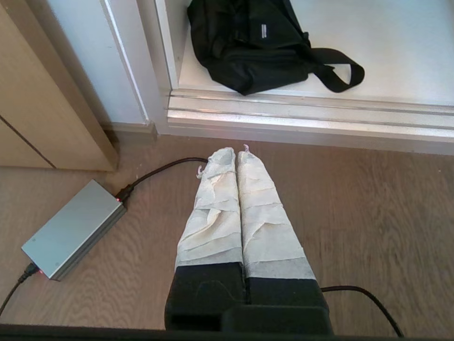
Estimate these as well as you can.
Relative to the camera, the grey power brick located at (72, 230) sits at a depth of 68.5 cm.
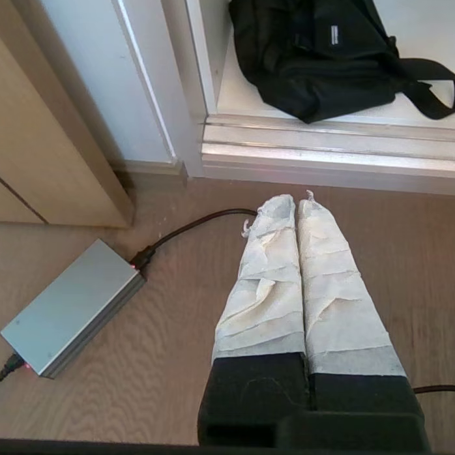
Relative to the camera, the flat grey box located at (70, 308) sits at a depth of 68.5 cm.
